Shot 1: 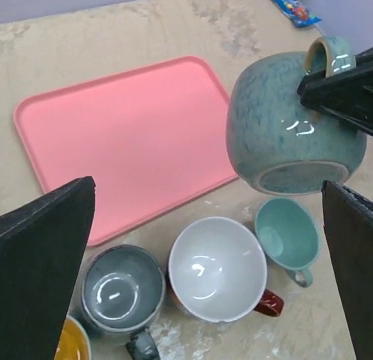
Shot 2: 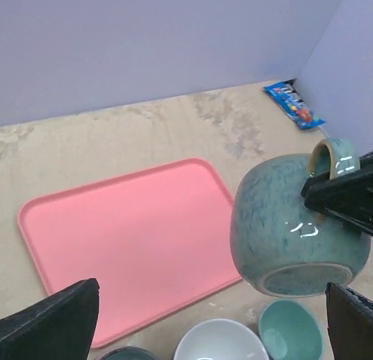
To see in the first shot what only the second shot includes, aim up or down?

Up

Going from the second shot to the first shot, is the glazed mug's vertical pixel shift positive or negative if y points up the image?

Positive

